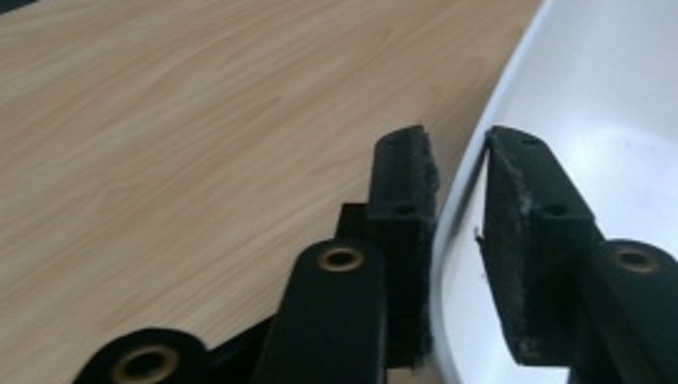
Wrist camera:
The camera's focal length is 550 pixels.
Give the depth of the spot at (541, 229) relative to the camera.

~0.07 m

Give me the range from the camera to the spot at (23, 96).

~0.33 m

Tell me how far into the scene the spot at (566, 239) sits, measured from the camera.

~0.07 m

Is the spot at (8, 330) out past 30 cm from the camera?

no

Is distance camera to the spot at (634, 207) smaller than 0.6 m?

yes

